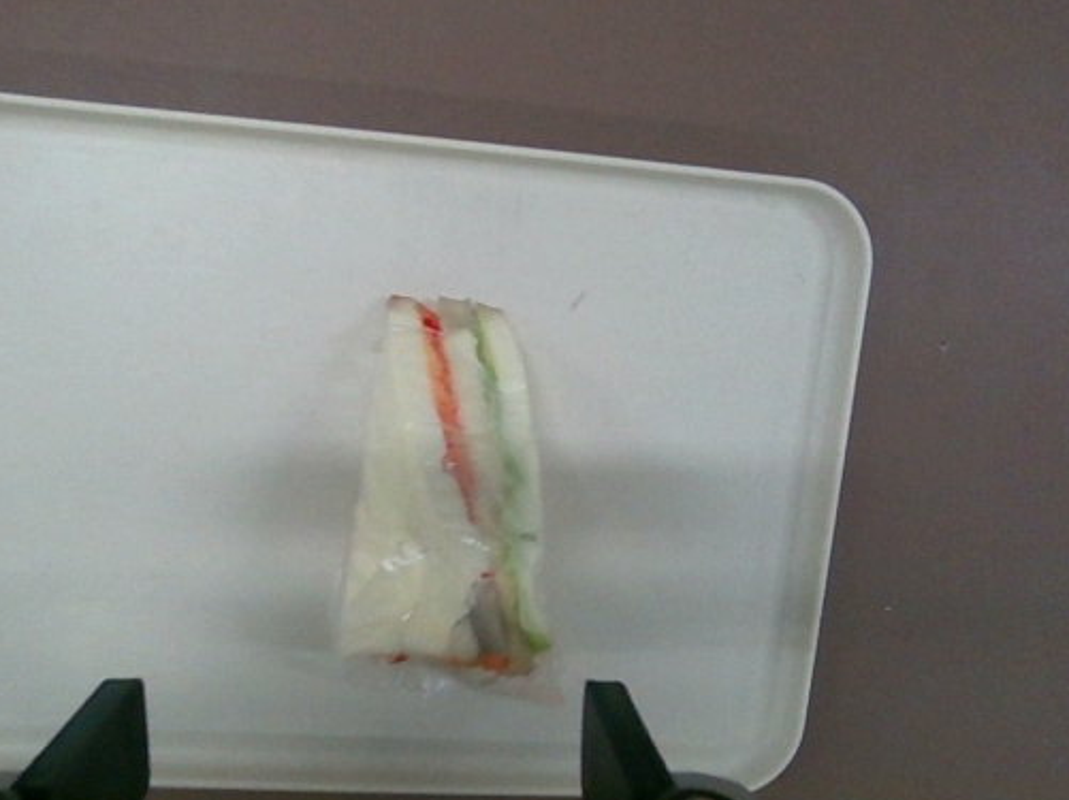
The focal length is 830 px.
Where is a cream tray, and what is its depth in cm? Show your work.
Pixel: (109, 380)
Edges: (320, 791), (387, 135)
Size in pixels = √((387 − 320)² + (791 − 135)²) = 659 px
Real size ≈ 27.0 cm
Depth = focal length × real size / size in pixels = 830 × 27.0 / 659 = 34.0 cm
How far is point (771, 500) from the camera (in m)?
0.35
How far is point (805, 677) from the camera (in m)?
0.37
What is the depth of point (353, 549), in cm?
33.0
